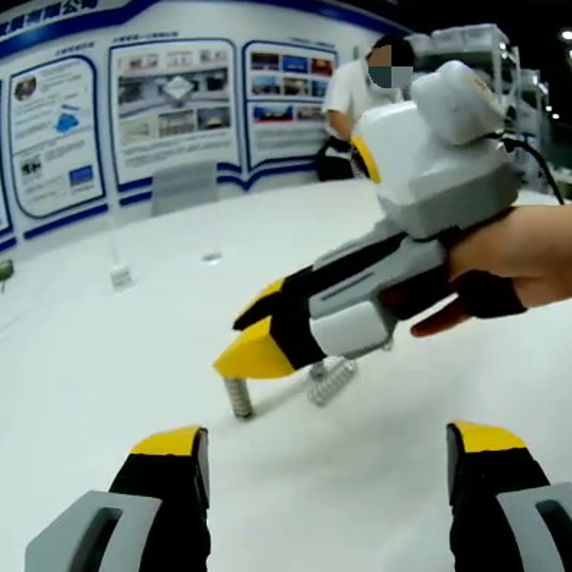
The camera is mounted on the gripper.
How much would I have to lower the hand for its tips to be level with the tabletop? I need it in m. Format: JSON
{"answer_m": 0.083}
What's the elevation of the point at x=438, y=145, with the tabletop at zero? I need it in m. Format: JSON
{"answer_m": 0.187}
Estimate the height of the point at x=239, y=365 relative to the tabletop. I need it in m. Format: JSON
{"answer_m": 0.081}
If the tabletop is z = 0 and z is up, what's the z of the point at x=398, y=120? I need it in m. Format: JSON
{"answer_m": 0.198}
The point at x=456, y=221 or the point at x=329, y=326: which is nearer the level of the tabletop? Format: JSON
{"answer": "point at x=329, y=326"}
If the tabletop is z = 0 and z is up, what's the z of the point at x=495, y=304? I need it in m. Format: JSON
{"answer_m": 0.101}
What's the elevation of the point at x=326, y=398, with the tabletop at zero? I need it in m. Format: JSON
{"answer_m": 0.000}
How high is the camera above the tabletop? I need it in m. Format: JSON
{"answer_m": 0.187}
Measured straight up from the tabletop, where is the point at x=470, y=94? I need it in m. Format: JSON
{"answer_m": 0.211}
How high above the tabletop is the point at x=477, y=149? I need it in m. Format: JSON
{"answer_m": 0.187}
